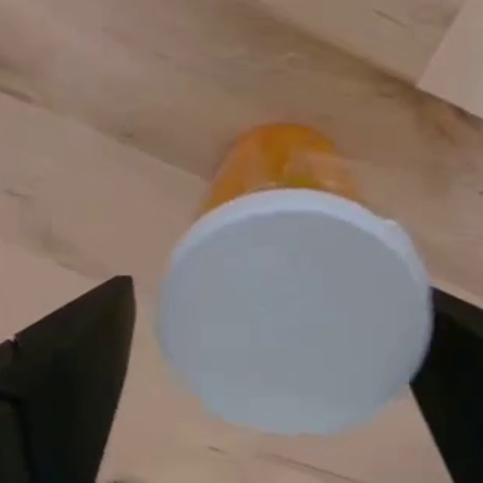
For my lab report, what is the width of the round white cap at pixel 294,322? 4.3 cm
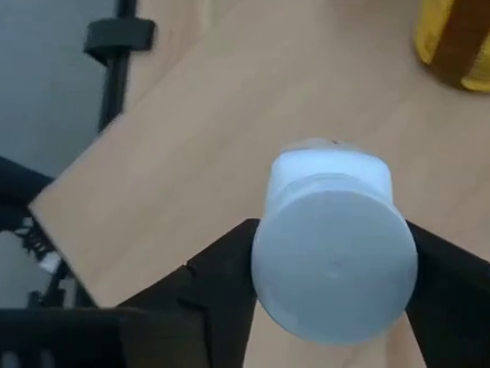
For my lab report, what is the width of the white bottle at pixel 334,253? 3.7 cm
